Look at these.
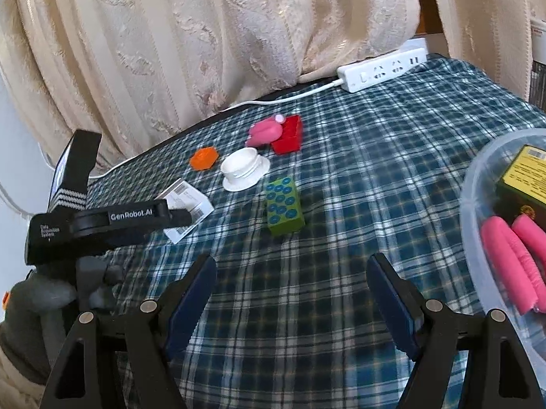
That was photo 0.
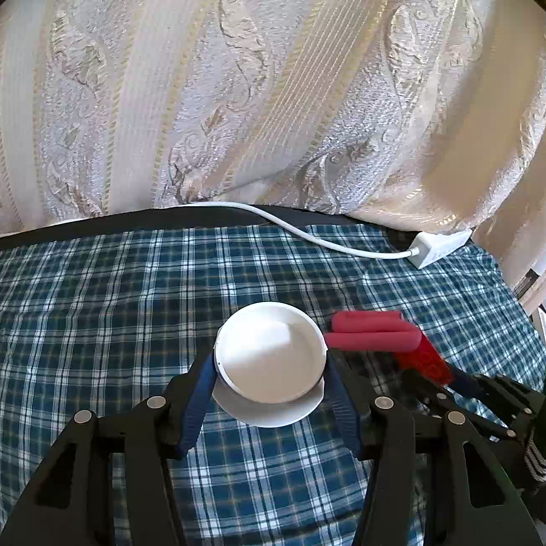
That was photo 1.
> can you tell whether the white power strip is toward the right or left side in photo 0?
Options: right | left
right
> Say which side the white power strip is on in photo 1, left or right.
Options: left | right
right
